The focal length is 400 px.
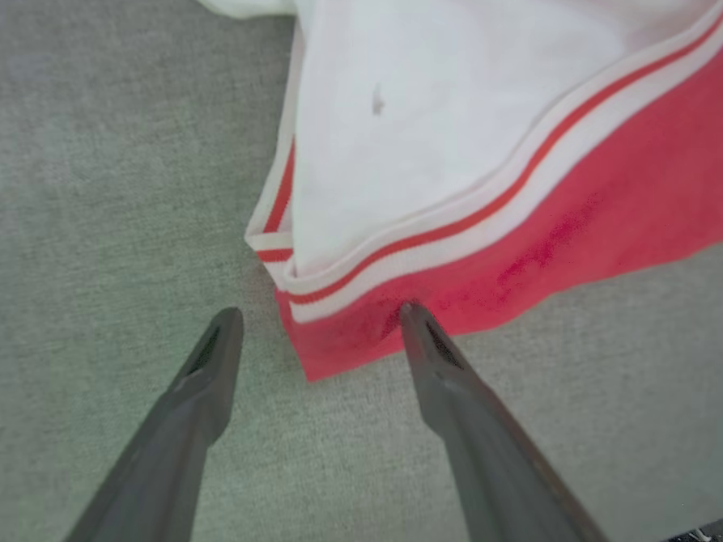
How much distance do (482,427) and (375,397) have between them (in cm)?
6.0

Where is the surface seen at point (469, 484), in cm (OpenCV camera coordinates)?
(1.9, 3.7, 7.2)

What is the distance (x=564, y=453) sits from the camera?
5.90 inches

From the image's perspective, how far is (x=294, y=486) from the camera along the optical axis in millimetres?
129

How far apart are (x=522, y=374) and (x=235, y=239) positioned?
104 millimetres

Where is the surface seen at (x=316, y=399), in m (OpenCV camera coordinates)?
(-0.014, 0.040, 0.125)

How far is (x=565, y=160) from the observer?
127 millimetres

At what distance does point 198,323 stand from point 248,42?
0.084 m

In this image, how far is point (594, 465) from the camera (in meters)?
0.154

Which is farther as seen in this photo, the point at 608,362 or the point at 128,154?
the point at 608,362

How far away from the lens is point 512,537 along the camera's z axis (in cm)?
6.2

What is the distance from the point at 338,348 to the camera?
0.121 metres

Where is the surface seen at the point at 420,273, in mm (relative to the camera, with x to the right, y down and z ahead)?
(17, 0, 121)

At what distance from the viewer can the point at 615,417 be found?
0.151 metres

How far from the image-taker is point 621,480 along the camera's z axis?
159mm

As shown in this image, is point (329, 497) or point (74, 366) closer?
point (74, 366)

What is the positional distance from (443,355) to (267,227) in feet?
0.194

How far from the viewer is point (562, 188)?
0.128 meters

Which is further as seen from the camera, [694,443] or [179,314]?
[694,443]

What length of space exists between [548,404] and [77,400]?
0.499 ft

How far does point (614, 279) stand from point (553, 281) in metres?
0.024
